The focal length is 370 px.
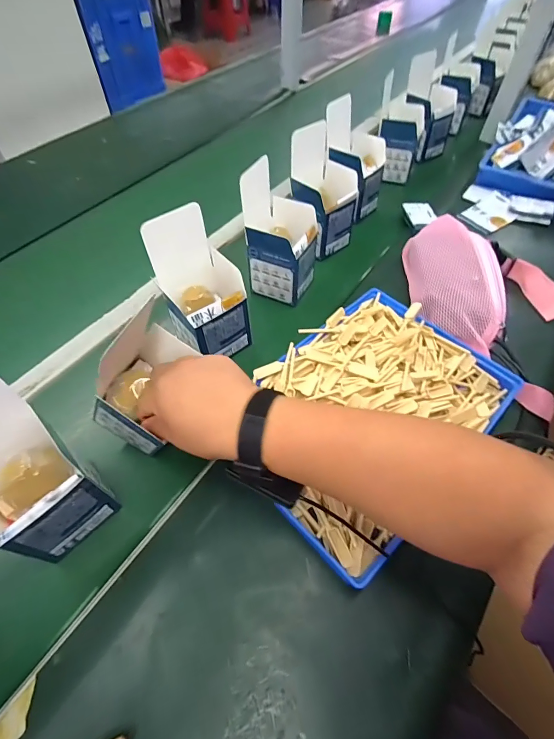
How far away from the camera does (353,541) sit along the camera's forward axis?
34.6cm

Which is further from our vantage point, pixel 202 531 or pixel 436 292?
pixel 436 292

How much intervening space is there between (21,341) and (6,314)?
0.197 ft

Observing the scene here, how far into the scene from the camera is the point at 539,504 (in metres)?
0.232

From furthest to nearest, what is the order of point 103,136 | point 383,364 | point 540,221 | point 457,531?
point 103,136, point 540,221, point 383,364, point 457,531

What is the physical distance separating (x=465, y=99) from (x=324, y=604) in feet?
3.555

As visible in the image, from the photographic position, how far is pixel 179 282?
1.585ft

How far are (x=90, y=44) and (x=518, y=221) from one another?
6.964 ft

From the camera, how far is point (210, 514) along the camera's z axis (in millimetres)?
396

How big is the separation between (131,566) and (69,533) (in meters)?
0.070

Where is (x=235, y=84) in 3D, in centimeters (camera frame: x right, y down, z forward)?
(-12.0, -83.0, 106.2)

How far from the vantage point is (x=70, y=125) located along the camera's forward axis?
1870 mm

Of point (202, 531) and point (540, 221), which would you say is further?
point (540, 221)

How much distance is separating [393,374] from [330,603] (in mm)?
251

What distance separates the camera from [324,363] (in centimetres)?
45.5

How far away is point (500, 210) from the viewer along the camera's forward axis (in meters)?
0.710

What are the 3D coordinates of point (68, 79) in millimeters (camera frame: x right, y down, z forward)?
(-1007, -1404, 1765)

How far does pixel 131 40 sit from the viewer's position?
6.026 feet

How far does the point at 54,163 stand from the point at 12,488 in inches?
32.60

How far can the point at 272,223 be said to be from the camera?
57.0cm

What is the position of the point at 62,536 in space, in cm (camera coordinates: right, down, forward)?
(-20.8, 16.1, 35.3)

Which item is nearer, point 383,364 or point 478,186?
point 383,364

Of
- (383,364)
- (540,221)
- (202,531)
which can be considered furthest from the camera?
(540,221)
